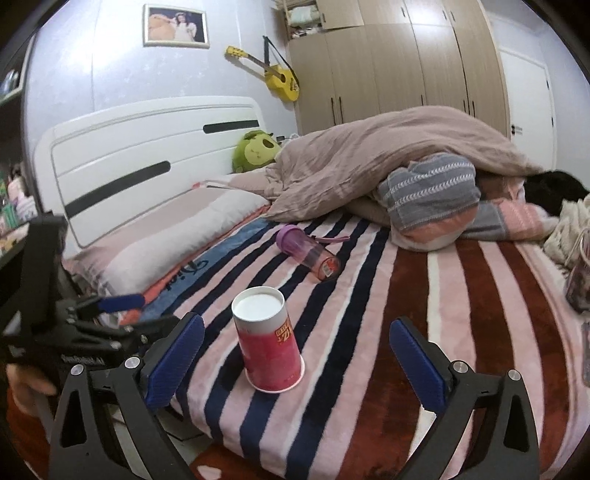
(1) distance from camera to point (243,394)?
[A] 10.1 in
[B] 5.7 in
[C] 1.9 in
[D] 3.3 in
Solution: A
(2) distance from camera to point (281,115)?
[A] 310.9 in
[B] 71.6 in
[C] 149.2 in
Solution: B
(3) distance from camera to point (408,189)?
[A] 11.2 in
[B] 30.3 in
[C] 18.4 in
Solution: C
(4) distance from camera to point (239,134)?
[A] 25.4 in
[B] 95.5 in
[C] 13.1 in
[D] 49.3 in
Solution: D
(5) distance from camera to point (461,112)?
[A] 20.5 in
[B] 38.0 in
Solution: A
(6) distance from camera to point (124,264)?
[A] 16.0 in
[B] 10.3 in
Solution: A
